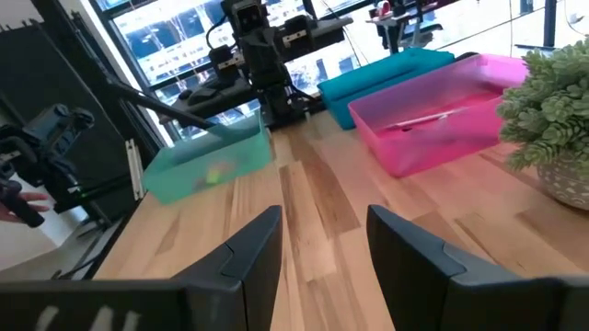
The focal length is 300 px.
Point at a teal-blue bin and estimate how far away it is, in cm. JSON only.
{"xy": [193, 165], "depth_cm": 55.9}
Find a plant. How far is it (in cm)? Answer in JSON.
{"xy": [543, 109], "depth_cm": 23.2}
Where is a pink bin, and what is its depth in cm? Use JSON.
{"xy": [416, 137], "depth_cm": 37.0}
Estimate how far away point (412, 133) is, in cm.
36.7
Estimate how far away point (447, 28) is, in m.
3.483
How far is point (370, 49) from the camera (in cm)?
350.1
